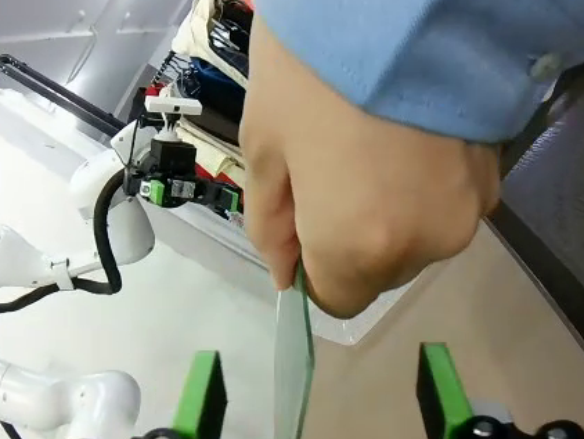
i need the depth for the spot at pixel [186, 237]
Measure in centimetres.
195.1
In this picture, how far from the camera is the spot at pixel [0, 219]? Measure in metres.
1.759
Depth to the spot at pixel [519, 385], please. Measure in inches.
13.4
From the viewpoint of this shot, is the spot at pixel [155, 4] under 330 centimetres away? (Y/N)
N
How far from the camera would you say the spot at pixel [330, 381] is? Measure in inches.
24.7
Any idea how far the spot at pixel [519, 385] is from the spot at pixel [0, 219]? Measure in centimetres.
195.3
